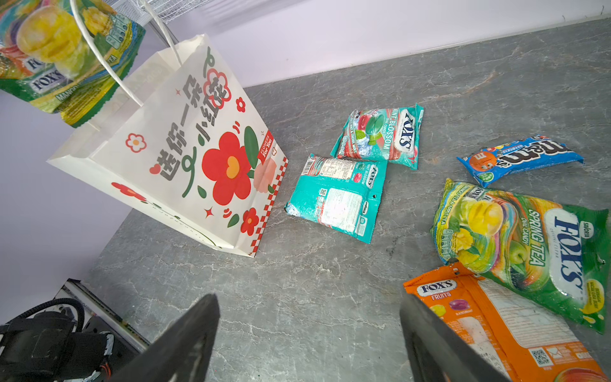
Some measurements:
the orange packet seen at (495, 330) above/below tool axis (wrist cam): 12.3 cm down
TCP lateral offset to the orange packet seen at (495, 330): 18.1 cm to the right
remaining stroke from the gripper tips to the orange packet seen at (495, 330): 6.0 cm
